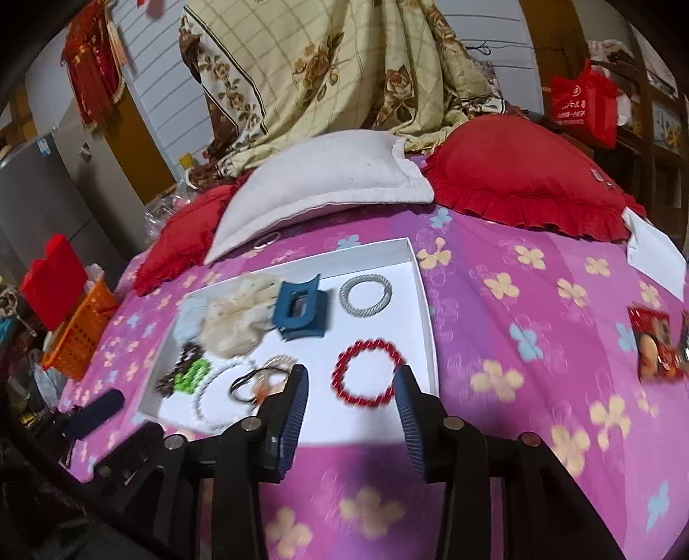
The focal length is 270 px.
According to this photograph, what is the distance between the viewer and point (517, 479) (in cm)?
5.2

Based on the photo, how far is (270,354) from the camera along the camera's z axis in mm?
272

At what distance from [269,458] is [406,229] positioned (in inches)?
13.08

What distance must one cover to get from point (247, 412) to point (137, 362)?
11.92 inches

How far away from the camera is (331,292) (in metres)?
0.307

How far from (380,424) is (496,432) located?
0.089 meters

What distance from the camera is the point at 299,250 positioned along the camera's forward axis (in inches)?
15.81

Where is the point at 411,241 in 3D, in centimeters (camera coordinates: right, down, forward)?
(8.3, -8.4, 32.9)

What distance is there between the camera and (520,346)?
0.594ft

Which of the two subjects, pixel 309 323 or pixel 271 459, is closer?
pixel 271 459

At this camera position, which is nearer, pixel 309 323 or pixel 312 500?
pixel 312 500

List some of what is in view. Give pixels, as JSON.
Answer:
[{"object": "red bead bracelet", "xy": [367, 374]}]

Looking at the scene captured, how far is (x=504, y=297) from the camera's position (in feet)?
0.746

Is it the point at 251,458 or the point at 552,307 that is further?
the point at 552,307

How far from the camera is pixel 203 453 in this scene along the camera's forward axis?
0.066m

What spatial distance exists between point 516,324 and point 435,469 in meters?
0.185

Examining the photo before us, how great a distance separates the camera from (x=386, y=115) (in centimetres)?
70.4

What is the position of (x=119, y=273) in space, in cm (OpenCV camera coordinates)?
(-127.3, -18.2, 107.5)
